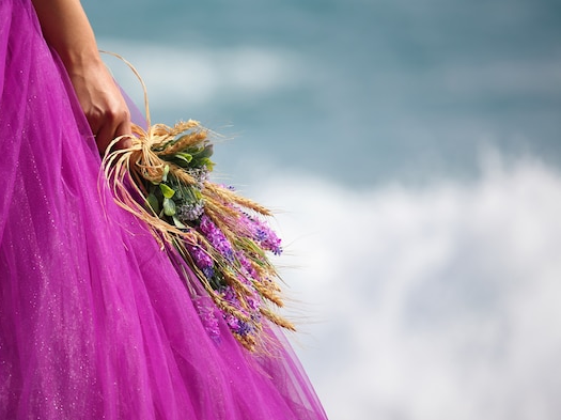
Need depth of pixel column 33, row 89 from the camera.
1.68m

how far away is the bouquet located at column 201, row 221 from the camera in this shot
1.81m

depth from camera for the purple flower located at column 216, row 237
1.80m

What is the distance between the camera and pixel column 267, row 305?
1.86m

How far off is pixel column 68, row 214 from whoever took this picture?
1.62m

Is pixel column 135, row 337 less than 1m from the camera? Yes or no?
no

